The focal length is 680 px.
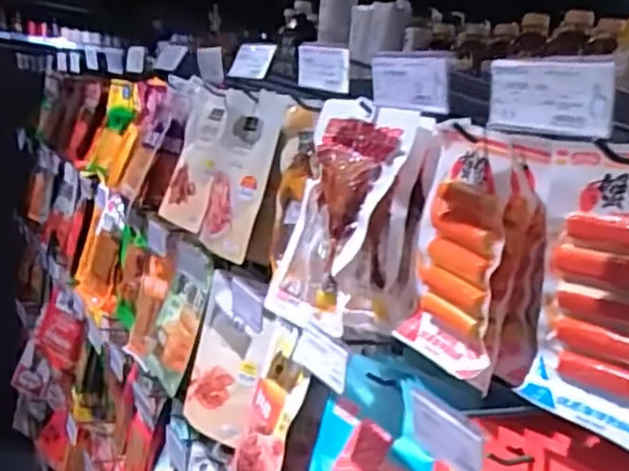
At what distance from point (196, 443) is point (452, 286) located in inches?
25.12

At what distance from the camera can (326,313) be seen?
66.8 cm

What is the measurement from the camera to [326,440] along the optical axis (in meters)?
0.751

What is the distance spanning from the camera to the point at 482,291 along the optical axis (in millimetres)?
575

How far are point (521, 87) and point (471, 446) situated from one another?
24.8 cm

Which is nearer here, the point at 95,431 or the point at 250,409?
the point at 250,409

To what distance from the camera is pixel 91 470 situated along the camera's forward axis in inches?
57.72

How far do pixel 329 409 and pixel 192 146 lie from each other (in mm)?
549

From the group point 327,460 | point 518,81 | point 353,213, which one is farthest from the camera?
point 327,460

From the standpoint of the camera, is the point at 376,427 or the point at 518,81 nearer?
the point at 518,81

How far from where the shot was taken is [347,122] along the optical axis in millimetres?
724

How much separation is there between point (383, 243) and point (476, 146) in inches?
5.89

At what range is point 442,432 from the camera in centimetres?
50.1

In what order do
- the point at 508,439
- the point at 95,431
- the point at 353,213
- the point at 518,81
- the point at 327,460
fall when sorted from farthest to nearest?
the point at 95,431
the point at 327,460
the point at 353,213
the point at 508,439
the point at 518,81

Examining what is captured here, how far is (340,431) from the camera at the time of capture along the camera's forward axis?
73.6cm

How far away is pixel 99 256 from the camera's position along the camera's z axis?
1595 millimetres

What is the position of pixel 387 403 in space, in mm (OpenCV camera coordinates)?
(76, 176, 706)

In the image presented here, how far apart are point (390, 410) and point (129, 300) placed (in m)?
0.887

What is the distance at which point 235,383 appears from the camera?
0.954 m

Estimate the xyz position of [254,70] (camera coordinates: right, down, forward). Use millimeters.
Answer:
(-68, -189, 787)

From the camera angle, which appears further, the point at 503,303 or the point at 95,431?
the point at 95,431

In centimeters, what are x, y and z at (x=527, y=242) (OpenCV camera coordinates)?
(18.3, 0.6, 57.8)

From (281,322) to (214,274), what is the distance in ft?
0.582
